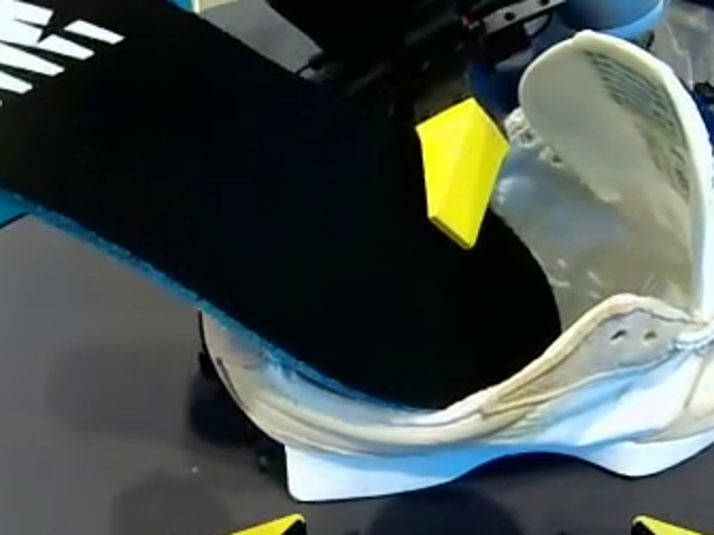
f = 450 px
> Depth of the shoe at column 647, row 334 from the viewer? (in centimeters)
About 10.3 cm
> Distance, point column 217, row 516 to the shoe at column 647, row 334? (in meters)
About 0.194 m
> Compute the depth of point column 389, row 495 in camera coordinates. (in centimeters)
About 17.5 cm
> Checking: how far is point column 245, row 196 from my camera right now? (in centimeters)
About 8.5 cm
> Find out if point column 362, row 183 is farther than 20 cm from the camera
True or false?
False
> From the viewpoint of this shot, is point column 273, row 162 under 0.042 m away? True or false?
False
